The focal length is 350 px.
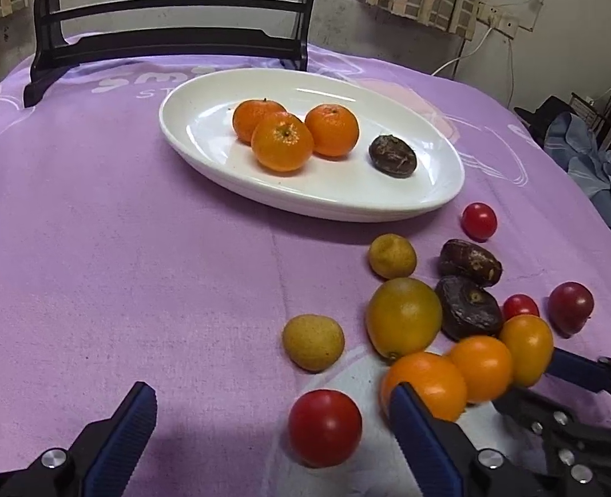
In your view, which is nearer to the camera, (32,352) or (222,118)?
(32,352)

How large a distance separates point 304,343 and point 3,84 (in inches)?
21.20

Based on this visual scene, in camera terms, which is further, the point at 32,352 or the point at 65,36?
the point at 65,36

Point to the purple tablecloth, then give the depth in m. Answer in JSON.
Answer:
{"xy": [59, 239], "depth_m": 0.176}

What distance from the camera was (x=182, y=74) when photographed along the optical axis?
0.375 m

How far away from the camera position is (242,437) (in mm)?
127

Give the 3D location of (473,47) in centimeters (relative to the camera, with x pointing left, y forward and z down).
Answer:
(-59.1, 97.9, -71.1)

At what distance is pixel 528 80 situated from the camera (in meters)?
1.060

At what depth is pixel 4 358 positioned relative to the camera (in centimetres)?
11.8

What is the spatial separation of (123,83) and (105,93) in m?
0.030

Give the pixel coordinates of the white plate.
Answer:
(208, 148)

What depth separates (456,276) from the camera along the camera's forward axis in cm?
19.7

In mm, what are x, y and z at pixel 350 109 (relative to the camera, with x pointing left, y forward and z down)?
(-51, 360, -151)

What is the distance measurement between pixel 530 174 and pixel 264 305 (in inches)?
15.72

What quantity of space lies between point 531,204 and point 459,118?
17.5cm

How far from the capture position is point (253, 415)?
0.443ft

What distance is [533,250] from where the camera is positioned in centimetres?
27.6

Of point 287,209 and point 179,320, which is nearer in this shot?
point 179,320

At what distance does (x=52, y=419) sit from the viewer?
10.8 centimetres
